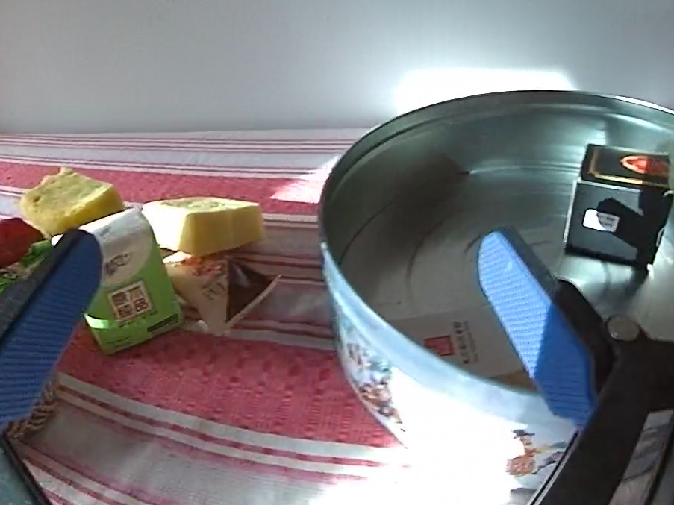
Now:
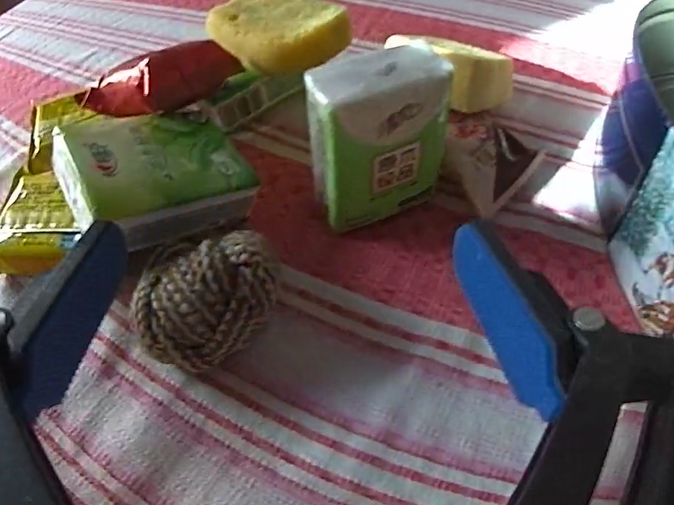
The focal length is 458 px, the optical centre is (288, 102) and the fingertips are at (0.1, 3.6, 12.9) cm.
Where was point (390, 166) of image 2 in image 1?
[123, 301]
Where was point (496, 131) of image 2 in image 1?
[231, 266]
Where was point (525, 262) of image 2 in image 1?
[251, 365]
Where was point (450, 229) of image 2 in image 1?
[193, 346]
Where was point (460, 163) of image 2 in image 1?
[195, 295]
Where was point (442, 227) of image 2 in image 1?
[187, 345]
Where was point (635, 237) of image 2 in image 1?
[338, 334]
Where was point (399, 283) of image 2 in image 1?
[149, 386]
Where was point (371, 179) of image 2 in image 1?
[112, 311]
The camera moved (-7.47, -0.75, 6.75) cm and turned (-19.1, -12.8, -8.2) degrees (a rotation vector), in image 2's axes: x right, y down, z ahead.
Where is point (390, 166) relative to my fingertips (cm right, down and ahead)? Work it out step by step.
In image 1: (123, 301)
Lens distortion: too large to triangulate
Depth ~ 15.7 cm
Right of the camera = (x - centre x) * depth / focal length = (390 - 288) * 15.7 / 458 = 3.5 cm
Down from the camera = (y - centre y) * depth / focal length = (166 - 102) * 15.7 / 458 = 2.2 cm
From the fingertips = (right, down, depth) - fingertips = (3.5, 2.2, 15.7) - (0.1, 3.6, 12.9) = (3.4, -1.4, 2.8) cm
Is that point where the fingertips would close? no
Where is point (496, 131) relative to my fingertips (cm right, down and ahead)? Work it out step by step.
In image 1: (231, 266)
Lens distortion: too large to triangulate
Depth ~ 19.0 cm
Right of the camera ~ 9.4 cm
Down from the camera ~ 1.3 cm
From the fingertips = (right, down, depth) - fingertips = (9.4, 1.3, 19.0) - (0.1, 3.6, 12.9) = (9.3, -2.3, 6.1) cm
Is that point where the fingertips would close? no
